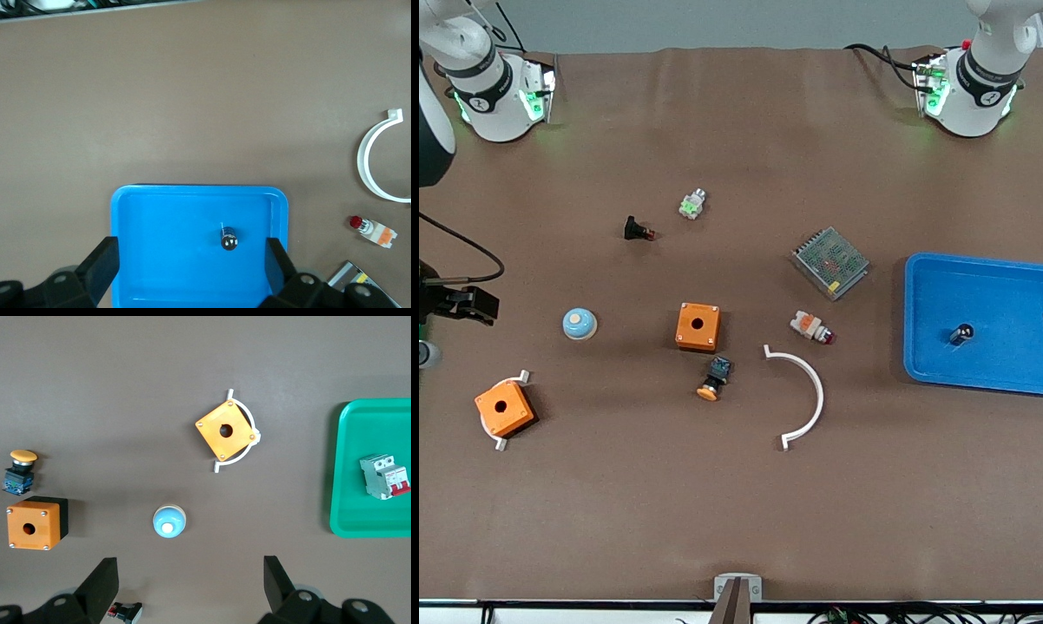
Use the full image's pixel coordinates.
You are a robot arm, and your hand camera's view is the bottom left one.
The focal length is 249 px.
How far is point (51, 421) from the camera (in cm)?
45.9
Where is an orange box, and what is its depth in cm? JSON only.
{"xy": [225, 431], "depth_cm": 41.4}
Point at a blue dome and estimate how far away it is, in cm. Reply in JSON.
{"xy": [170, 520], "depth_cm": 46.2}
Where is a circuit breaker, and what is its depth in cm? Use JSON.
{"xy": [385, 477], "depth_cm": 42.3}
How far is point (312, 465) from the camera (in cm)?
48.2
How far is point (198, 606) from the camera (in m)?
0.54
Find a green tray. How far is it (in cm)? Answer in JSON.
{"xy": [350, 521], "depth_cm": 50.0}
